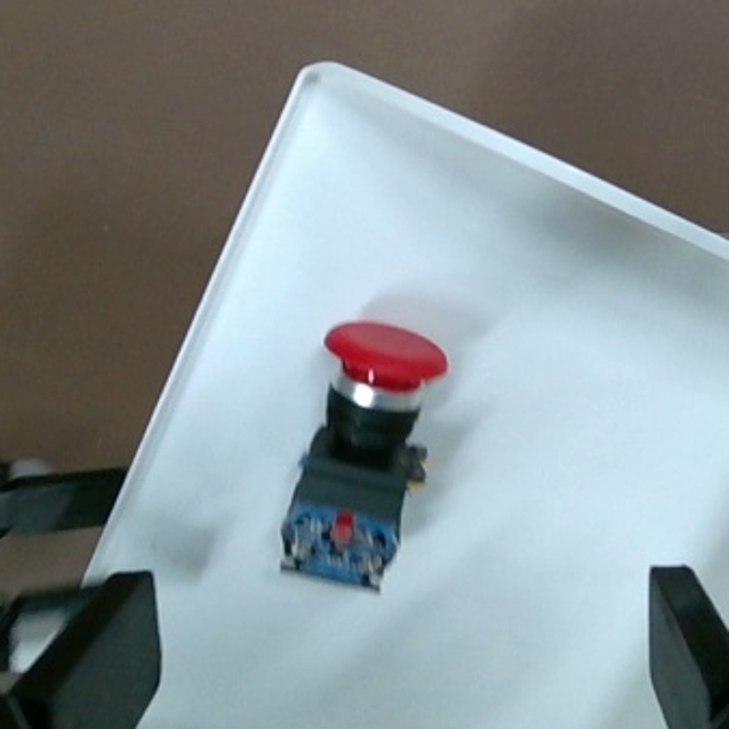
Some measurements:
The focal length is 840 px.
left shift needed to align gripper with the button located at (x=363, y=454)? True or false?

True.

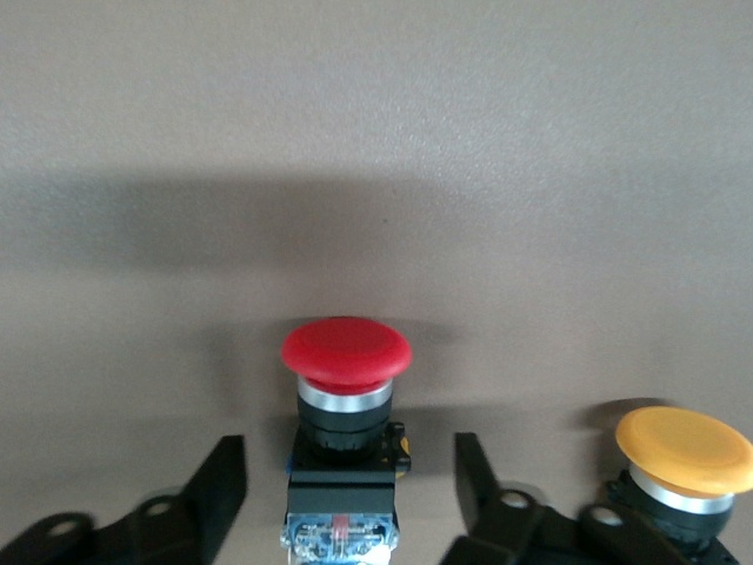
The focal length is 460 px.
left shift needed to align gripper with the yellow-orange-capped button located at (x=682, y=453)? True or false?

False.

